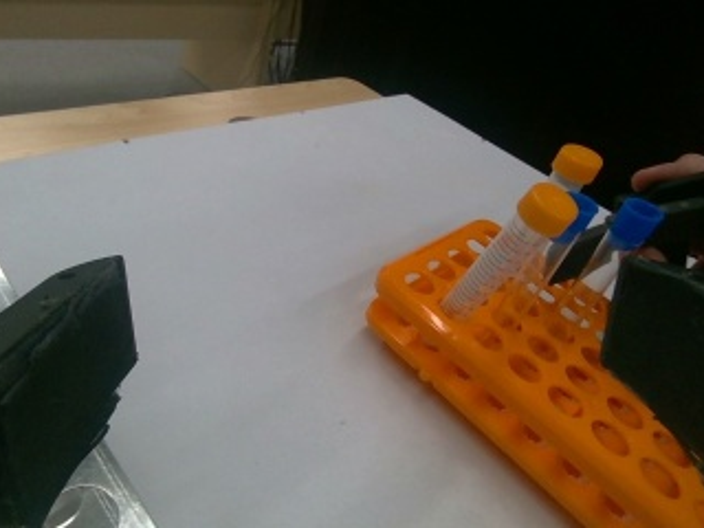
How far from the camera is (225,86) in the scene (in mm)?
1939

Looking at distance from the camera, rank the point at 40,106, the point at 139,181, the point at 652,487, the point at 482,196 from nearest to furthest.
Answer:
the point at 652,487 < the point at 139,181 < the point at 482,196 < the point at 40,106

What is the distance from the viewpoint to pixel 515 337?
0.254m

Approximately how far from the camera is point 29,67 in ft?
5.831

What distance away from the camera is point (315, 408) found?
241mm

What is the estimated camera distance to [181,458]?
0.658ft

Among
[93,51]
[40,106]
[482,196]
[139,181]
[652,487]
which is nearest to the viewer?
[652,487]

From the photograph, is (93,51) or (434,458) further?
(93,51)

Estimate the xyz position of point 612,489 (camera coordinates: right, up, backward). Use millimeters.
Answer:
(109, -95, -208)

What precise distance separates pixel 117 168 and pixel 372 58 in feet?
4.141

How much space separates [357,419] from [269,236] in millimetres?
147

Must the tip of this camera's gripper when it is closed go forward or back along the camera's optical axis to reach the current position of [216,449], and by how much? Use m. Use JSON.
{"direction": "forward", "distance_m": 0.096}

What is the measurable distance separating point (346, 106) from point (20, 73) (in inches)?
71.15

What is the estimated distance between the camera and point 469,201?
46.0 centimetres

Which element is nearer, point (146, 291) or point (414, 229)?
point (146, 291)

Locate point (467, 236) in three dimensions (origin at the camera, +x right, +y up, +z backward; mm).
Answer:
(74, 18, -316)

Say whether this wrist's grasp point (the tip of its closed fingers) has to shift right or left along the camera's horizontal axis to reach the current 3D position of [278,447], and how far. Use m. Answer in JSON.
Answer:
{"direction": "left", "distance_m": 0.036}

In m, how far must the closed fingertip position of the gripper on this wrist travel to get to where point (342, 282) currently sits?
0.208

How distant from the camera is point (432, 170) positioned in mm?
487

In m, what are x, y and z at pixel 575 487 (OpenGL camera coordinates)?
(0.102, -0.103, -0.227)

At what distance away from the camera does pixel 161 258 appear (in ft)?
0.941

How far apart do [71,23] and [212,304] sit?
1455 millimetres

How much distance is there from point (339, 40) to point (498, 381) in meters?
1.372

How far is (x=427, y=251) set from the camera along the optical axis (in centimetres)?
28.9

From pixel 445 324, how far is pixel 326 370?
0.226 feet

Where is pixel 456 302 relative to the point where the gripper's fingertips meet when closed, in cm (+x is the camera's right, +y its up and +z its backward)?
(5.0, -1.3, -13.1)

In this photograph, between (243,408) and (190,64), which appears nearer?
(243,408)
